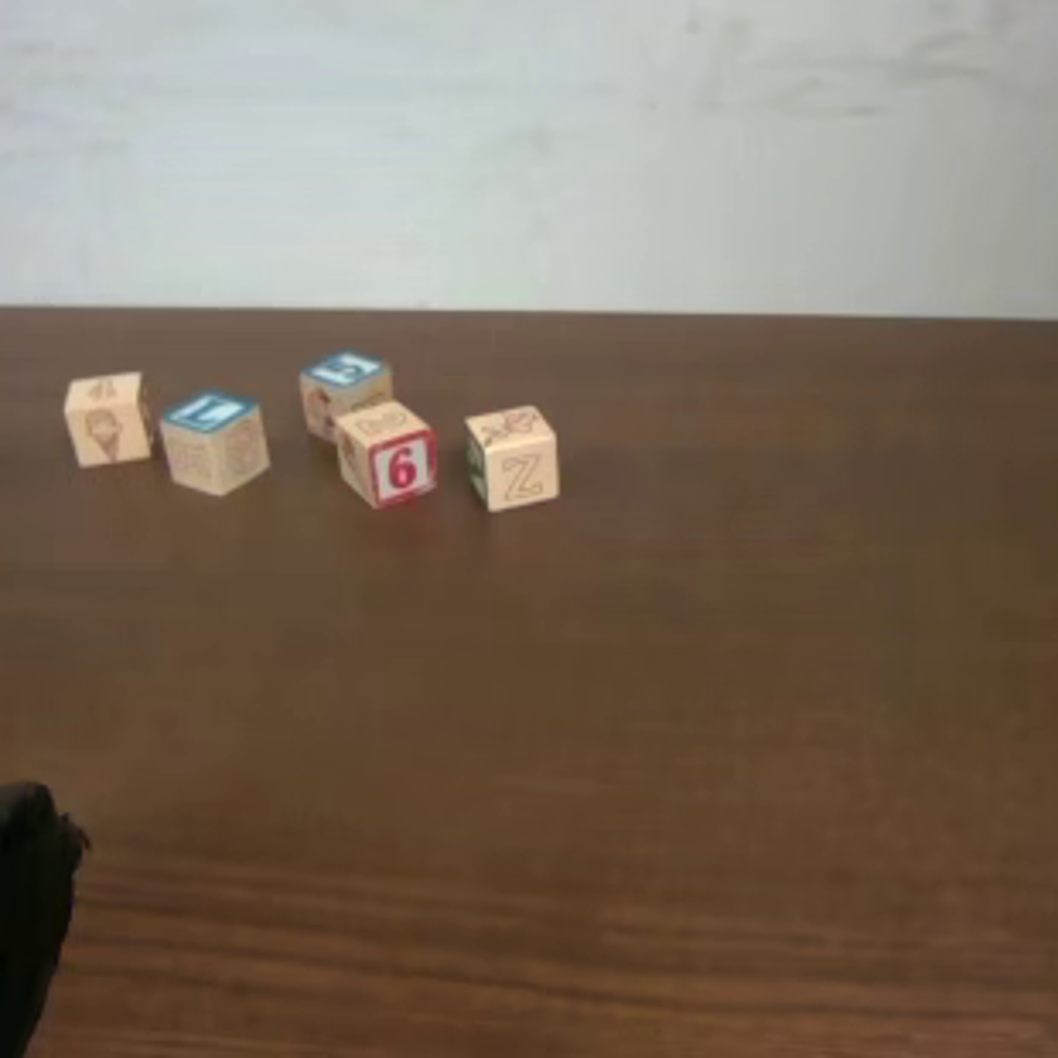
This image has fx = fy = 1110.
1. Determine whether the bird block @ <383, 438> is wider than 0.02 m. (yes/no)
yes
